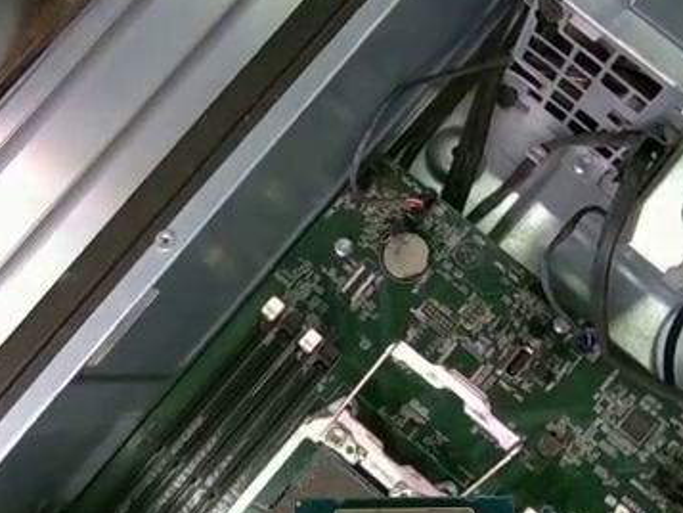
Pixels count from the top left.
Question: How far back from the lens is pixel <71, 293>?
Answer: approx. 18.5 centimeters

Question: What's the distance to pixel <134, 420> from the camera position?
Answer: approx. 32.5 centimeters

Question: the camera and pixel <465, 383> less than 25 centimeters apart? (Y/N)
Answer: N

Question: Quick sanity check: pixel <561, 157> more than 20 centimeters out from the camera? (Y/N)
Answer: Y

Question: What distance separates pixel <333, 152> from the camera?
Answer: approx. 27.6 centimeters

Question: Guess how far pixel <31, 456> is from the lens.
Answer: approx. 24.9 centimeters

Question: How far is it from pixel <31, 456> over to pixel <333, 152>?
Answer: approx. 14.7 centimeters

